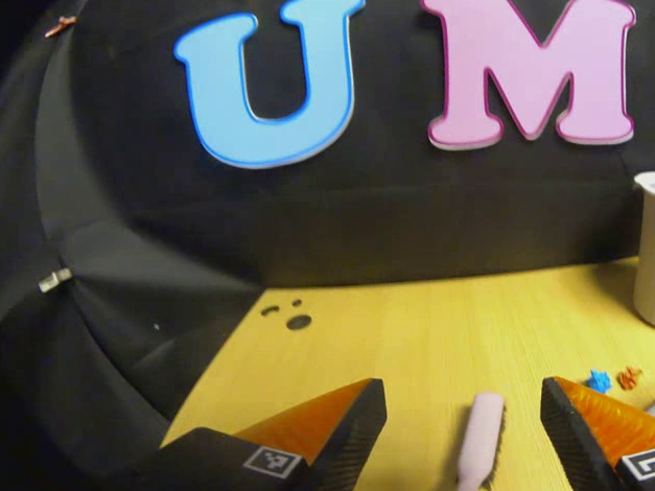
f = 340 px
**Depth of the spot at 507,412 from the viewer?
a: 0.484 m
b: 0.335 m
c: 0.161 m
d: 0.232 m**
b

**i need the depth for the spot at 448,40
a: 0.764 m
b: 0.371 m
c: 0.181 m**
b

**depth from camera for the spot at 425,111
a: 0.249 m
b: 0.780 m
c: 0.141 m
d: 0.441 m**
d

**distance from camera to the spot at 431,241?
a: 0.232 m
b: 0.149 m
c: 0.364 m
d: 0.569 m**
d

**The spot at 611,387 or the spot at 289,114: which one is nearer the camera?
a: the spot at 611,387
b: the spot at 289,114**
a

